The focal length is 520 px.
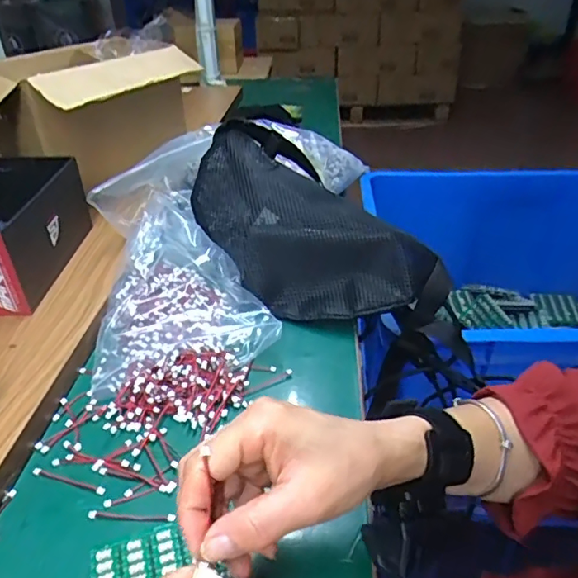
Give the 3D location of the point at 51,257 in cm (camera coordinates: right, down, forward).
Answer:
(-24.6, -3.3, 54.0)

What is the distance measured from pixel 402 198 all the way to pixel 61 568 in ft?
2.82

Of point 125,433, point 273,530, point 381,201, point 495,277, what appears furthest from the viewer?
point 495,277

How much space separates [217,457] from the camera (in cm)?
25.5

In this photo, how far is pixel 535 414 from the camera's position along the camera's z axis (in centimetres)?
34.5

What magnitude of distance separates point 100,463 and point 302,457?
0.19 m

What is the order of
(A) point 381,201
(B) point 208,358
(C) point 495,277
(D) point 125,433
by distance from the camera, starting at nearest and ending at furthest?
1. (D) point 125,433
2. (B) point 208,358
3. (A) point 381,201
4. (C) point 495,277

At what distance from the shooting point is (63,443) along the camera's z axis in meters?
0.39

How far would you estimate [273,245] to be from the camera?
1.710ft

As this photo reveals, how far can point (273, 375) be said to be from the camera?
45.5cm

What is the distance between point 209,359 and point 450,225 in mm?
765

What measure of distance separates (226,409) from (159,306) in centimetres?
13.0

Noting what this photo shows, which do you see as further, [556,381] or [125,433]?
[125,433]

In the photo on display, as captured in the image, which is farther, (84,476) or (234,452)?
(84,476)

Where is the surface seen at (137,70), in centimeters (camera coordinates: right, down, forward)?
(-18.9, -27.2, 64.8)

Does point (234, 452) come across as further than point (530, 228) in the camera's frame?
No

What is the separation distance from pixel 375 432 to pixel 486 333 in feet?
1.07

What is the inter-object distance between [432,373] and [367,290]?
0.386 ft

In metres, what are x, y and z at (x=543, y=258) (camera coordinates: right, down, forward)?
(0.532, -0.063, 1.087)

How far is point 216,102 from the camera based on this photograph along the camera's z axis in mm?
1142

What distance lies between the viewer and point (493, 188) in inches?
37.42

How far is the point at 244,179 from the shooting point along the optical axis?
56.2 cm

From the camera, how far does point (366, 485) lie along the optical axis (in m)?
0.26
